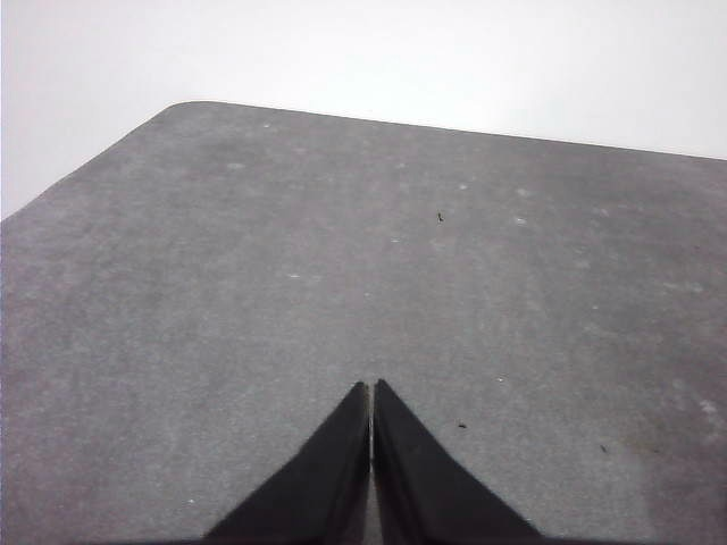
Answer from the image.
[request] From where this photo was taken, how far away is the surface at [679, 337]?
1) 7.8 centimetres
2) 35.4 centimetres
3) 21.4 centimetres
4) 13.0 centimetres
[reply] 2
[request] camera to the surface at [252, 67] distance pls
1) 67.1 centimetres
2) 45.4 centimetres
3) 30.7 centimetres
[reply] 1
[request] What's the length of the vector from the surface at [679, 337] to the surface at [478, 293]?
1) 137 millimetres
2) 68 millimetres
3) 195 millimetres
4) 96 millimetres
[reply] 1
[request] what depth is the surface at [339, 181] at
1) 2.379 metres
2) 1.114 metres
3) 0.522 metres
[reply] 3
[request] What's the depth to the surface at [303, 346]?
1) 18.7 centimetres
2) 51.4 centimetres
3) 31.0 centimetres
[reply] 3
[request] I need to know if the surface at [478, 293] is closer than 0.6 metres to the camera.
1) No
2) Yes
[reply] 2
